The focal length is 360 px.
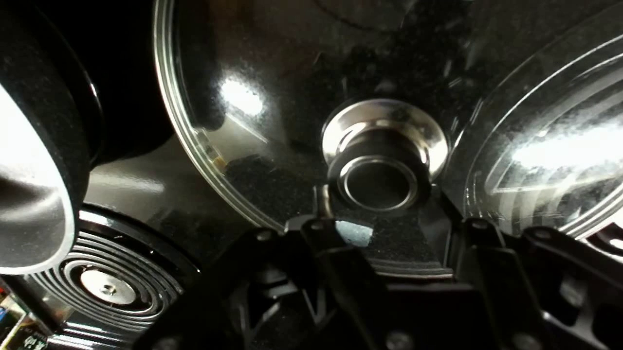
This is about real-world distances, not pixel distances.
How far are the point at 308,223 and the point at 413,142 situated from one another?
75 mm

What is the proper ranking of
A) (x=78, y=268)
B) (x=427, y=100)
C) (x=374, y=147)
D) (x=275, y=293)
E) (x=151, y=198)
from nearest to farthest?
(x=275, y=293)
(x=374, y=147)
(x=427, y=100)
(x=151, y=198)
(x=78, y=268)

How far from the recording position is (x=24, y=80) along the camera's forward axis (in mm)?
164

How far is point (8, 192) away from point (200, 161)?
0.589 ft

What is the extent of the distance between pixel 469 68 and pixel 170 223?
263 mm

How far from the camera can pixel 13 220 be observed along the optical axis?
286 millimetres

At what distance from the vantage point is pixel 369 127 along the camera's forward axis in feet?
0.584

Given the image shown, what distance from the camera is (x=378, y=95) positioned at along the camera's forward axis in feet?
0.659

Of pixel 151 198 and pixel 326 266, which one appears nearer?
pixel 326 266

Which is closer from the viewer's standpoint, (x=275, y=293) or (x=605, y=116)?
(x=275, y=293)

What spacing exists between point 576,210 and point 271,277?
0.632 ft

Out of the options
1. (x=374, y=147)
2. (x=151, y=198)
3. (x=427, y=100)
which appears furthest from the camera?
(x=151, y=198)

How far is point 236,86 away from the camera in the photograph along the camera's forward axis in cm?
21.4

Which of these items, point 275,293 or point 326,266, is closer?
point 326,266

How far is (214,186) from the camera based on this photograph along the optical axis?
0.255 m

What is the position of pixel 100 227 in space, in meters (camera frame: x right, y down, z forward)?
(-0.194, 0.047, 0.325)

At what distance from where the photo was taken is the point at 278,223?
270 millimetres

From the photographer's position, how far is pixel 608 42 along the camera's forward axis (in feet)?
0.542

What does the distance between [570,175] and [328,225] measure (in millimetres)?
162

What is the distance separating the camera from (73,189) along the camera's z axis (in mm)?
193

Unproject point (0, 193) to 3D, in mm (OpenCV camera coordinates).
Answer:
(-255, 14, 292)

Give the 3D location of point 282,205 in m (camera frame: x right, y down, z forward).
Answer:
(-0.023, 0.022, 0.265)

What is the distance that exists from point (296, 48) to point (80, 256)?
30.7cm
